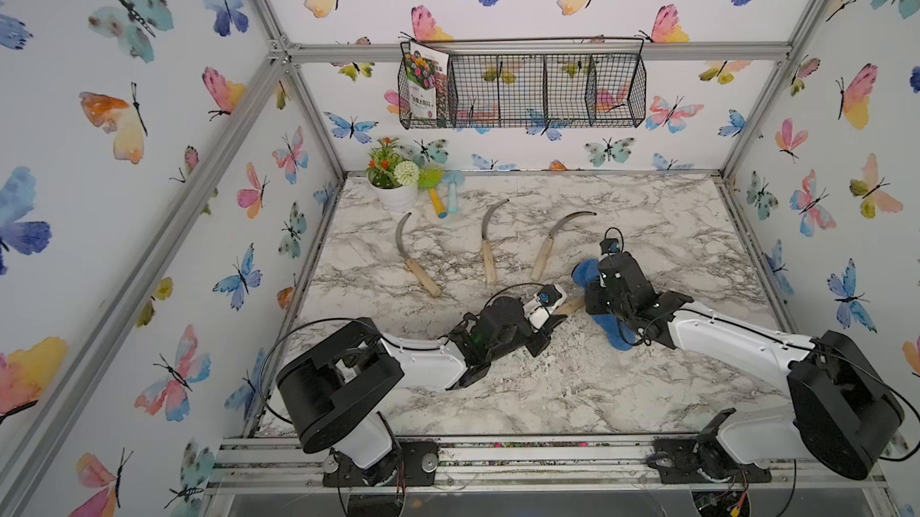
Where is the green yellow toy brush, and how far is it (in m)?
(430, 179), 1.197 m
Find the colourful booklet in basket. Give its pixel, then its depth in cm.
(426, 68), 89.1 cm
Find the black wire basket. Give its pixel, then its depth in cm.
(602, 80), 98.6 cm
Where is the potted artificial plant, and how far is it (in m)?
(393, 177), 1.025 m
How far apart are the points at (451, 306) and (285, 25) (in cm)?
74.4
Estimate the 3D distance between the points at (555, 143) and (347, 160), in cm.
62.6
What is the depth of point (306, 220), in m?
1.100
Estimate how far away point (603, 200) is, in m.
1.166
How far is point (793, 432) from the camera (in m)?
0.493
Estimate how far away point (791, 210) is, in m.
0.986
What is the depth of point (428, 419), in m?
0.806
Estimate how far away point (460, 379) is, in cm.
62.7
